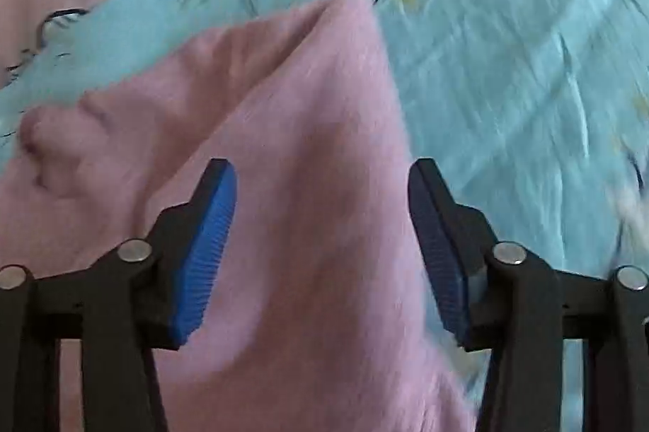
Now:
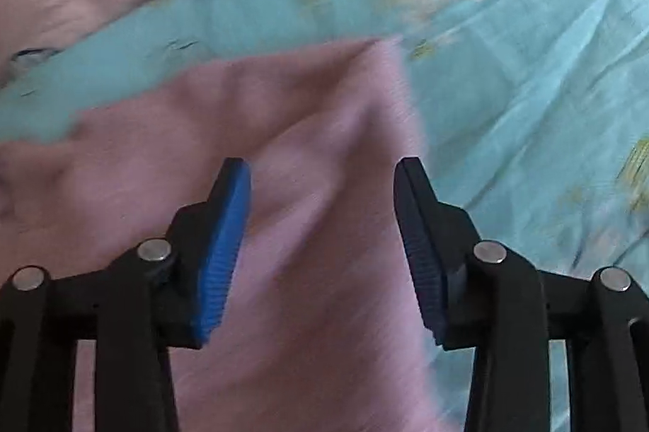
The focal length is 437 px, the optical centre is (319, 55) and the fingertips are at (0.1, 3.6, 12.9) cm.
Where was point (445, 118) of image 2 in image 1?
[501, 23]
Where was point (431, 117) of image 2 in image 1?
[486, 23]
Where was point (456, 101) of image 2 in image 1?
[511, 5]
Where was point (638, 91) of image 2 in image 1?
out of view
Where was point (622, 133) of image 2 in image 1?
out of view
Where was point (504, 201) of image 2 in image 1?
[571, 108]
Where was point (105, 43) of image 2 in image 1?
out of view
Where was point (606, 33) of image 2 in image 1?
out of view
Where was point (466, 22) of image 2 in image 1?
out of view
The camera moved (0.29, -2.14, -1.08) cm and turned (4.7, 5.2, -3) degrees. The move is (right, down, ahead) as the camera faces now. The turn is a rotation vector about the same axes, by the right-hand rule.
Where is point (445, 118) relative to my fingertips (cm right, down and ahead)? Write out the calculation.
In image 1: (501, 23)
Lens distortion: small
With the camera's turn undone = (501, 23) rotated by (-4.7, -5.2, 3) degrees = (456, 68)
Shift in y = 68 − 118 = -50 px
Pixels from centre = 68 − 55 = 13 px
Depth = (focal length × move down − pixels from centre × move ahead) / shift = (437 × (-2.14) − 13 × (-1.08)) / (-50) = (-935.18 − (-14.04)) / (-50) = -921.14 / (-50) = 18.4 cm
Right of the camera ≈ 5.5 cm
Down from the camera ≈ 2.8 cm
Offset = (right, down, depth) − fingertips = (5.5, 2.8, 18.4) − (0.1, 3.6, 12.9) = (5.4, -0.8, 5.5) cm
Would the fingertips close on that exact spot? no
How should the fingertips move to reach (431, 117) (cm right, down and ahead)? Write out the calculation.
In image 1: (486, 23)
Lens distortion: small
With the camera's turn undone = (486, 23) rotated by (-4.7, -5.2, 3) degrees = (442, 67)
Shift in y = 67 − 117 = -50 px
Pixels from centre = 67 − 55 = 12 px
Depth = (focal length × move down − pixels from centre × move ahead) / shift = (437 × (-2.14) − 12 × (-1.08)) / (-50) = (-935.18 − (-12.96)) / (-50) = -922.22 / (-50) = 18.4 cm
Right of the camera ≈ 4.9 cm
Down from the camera ≈ 2.7 cm
Offset = (right, down, depth) − fingertips = (4.9, 2.7, 18.4) − (0.1, 3.6, 12.9) = (4.8, -0.9, 5.5) cm
Would the fingertips close on that exact spot? no
